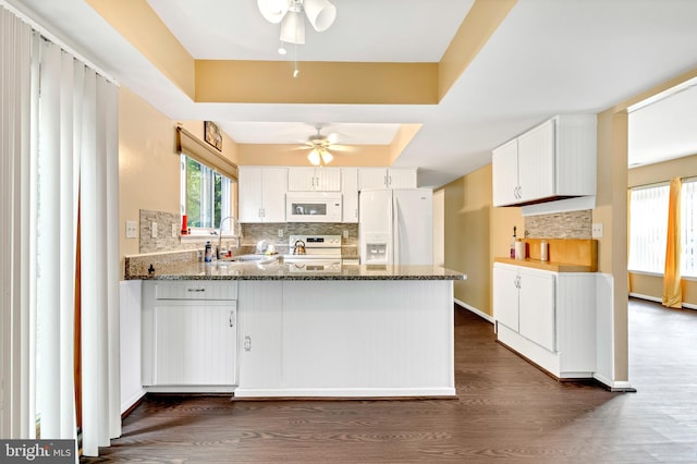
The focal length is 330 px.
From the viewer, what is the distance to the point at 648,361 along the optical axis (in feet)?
10.2

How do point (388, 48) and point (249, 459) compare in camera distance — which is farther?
point (388, 48)

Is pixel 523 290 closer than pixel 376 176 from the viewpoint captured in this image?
Yes

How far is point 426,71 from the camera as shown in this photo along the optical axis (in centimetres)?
242

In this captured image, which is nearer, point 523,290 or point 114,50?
point 114,50

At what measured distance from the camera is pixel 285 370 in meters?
2.32

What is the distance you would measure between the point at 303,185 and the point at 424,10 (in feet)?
10.1

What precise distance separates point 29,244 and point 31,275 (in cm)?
13

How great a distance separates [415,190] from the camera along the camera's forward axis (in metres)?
4.28

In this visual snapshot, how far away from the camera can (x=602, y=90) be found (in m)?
2.23

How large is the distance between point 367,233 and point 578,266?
7.60ft

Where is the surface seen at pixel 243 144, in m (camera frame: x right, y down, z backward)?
(-1.49, -1.25, -4.76)

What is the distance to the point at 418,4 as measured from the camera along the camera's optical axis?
1.80 meters

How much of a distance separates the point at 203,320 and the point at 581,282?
114 inches

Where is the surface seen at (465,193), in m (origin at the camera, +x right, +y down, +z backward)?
(1.89, -0.62, -5.39)

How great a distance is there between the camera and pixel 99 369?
180 cm

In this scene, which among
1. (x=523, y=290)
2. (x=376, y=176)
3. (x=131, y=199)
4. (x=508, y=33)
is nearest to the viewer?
(x=508, y=33)

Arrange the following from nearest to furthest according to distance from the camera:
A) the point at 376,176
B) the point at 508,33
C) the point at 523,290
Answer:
the point at 508,33 < the point at 523,290 < the point at 376,176

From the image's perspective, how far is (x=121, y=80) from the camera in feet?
6.82

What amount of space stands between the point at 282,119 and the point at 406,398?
2.33 m

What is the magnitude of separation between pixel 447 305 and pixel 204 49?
95.2 inches

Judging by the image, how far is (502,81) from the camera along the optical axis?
6.81 ft

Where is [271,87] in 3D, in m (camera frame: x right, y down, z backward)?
(-0.55, -1.04, -2.42)
